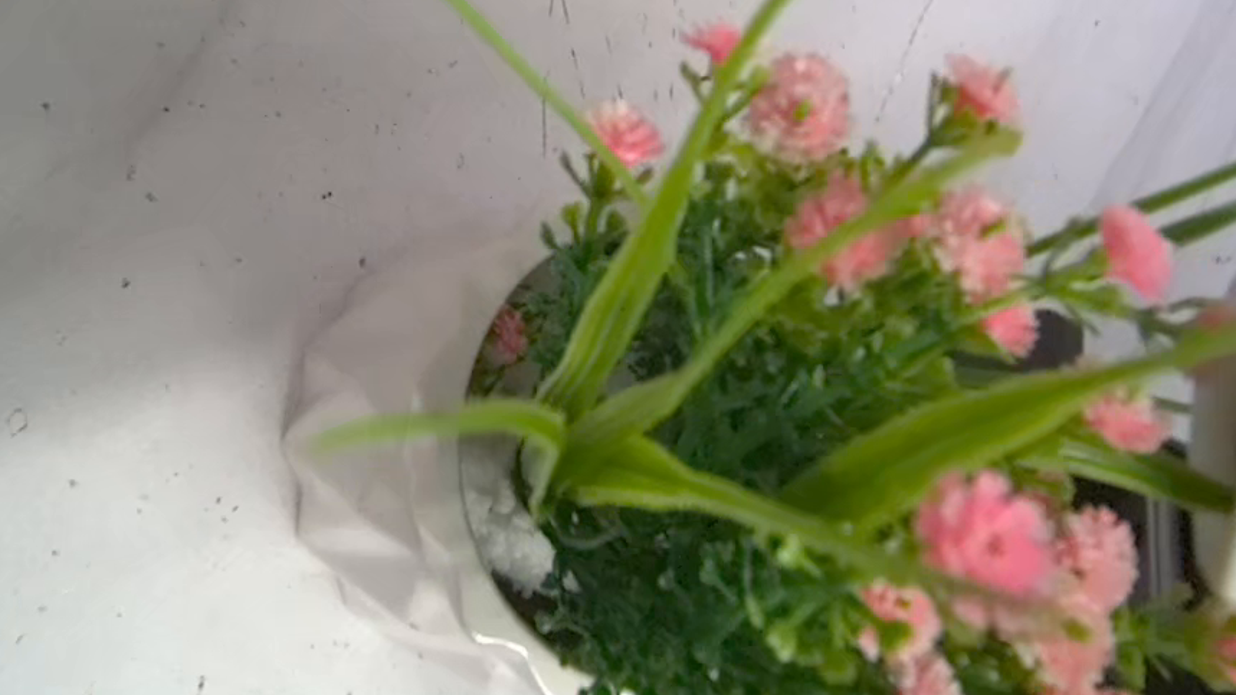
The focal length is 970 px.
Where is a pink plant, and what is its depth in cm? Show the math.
Position in the image: (797, 120)
Edges: (780, 157), (827, 61)
Size in the image = sqrt((827 - 780)^2 + (157 - 61)^2) = 107 px
Real size ≈ 1.2 cm
Distance from the camera = focal length * real size / size in the image = 970 * 1.2 / 107 = 10.9 cm
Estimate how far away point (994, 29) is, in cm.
34.6
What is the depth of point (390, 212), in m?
0.238
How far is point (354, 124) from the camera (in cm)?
23.8
